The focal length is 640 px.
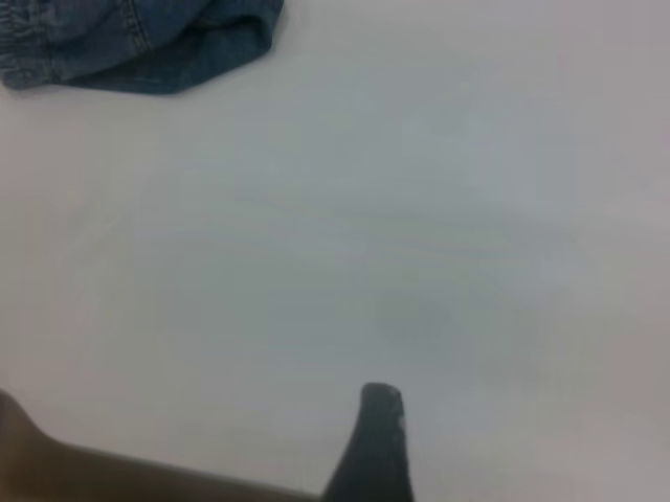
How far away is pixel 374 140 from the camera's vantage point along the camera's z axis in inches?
20.21

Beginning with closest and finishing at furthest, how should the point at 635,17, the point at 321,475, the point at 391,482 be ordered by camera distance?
the point at 391,482 < the point at 321,475 < the point at 635,17

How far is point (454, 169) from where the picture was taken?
500 millimetres

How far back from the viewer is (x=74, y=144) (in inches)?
20.38

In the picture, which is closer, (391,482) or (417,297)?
(391,482)

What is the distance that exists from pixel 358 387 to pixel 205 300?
0.411ft

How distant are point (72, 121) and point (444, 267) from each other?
32.4cm

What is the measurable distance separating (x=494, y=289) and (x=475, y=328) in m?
0.03

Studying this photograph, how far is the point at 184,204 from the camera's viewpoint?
49.1 centimetres

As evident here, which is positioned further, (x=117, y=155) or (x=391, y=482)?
(x=117, y=155)

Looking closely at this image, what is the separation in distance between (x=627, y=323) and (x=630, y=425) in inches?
2.75

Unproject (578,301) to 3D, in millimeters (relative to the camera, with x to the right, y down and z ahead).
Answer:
(174, 32, 449)

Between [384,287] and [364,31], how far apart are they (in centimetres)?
24.5

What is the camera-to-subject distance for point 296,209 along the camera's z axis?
1.598 ft

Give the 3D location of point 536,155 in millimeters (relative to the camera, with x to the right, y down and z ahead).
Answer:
(163, -80, 504)

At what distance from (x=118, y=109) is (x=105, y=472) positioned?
290 mm

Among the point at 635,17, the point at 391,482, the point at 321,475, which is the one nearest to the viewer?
the point at 391,482

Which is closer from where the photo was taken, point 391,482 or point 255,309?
point 391,482

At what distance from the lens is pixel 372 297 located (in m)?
0.45

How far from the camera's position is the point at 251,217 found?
1.592 ft

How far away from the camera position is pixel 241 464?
0.41 meters

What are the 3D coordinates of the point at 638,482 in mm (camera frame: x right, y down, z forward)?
(190, 140, 396)

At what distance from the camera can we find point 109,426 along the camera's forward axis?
1.374 feet
